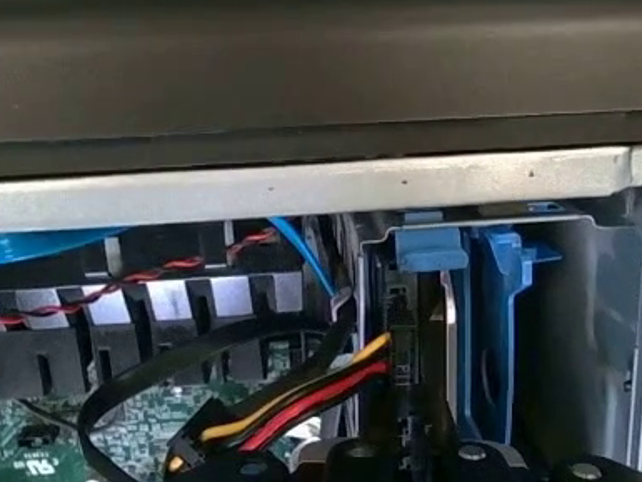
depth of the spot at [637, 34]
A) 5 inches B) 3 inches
A

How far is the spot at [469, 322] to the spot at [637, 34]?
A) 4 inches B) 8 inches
A

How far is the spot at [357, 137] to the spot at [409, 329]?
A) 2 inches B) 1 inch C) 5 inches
A

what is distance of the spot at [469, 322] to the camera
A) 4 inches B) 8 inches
B

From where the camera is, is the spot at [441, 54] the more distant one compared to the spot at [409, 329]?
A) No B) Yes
A

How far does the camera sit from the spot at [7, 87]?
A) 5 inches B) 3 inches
A

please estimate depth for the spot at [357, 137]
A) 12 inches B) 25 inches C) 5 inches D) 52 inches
C

